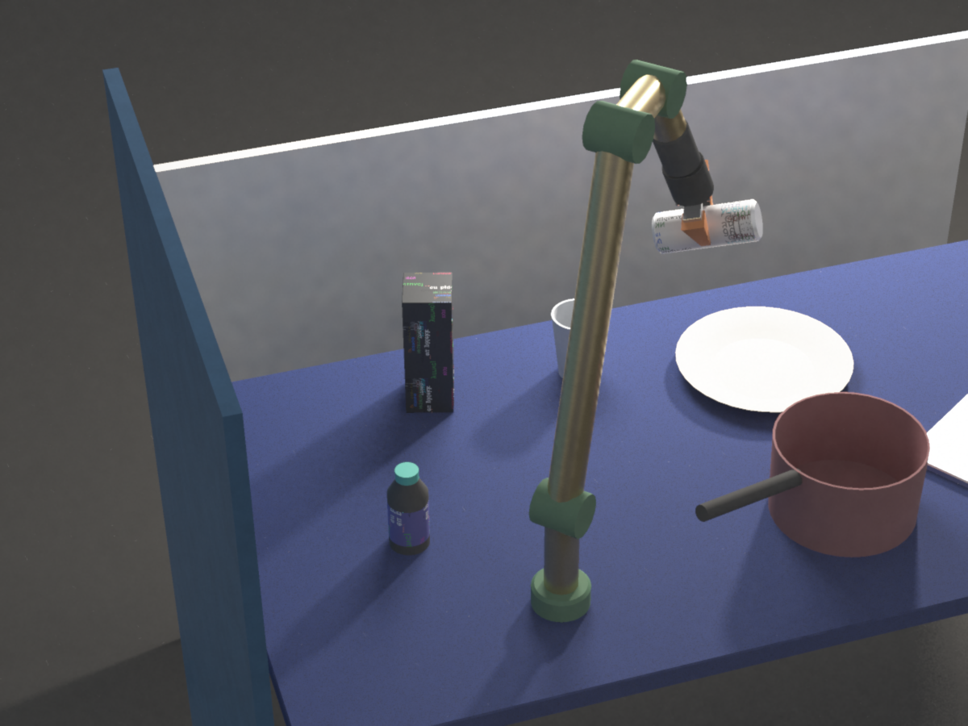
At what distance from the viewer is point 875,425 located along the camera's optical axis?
2644 millimetres

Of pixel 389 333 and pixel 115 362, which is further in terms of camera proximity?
pixel 115 362

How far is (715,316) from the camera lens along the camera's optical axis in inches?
115.46

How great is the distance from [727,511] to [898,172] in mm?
1088

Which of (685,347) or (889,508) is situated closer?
(889,508)

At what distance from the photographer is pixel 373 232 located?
3054mm

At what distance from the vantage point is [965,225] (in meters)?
4.466

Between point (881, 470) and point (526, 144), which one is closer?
point (881, 470)

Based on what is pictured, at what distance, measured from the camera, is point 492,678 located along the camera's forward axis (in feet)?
7.796

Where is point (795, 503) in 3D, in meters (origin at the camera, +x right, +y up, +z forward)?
(0.396, -0.179, 2.532)

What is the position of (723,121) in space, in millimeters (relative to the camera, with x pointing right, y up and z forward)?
(378, 381, 3138)

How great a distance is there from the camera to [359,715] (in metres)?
2.330

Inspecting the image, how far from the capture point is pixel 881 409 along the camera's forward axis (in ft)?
8.613

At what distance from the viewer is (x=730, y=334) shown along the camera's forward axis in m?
2.920

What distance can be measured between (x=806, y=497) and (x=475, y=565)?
427 millimetres

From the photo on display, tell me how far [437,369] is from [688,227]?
45.5cm

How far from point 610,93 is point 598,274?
87.4 centimetres
